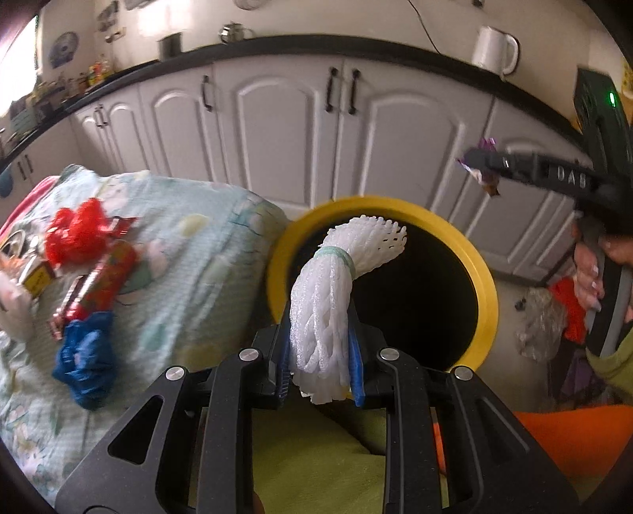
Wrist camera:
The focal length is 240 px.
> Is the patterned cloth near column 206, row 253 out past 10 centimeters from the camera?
yes
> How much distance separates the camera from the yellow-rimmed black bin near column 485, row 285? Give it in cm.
24.5 centimeters
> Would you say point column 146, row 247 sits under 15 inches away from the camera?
yes
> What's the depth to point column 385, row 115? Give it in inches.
21.4 inches
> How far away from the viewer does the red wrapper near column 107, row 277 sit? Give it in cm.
14.7 centimeters
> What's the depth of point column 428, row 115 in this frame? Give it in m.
0.506 meters
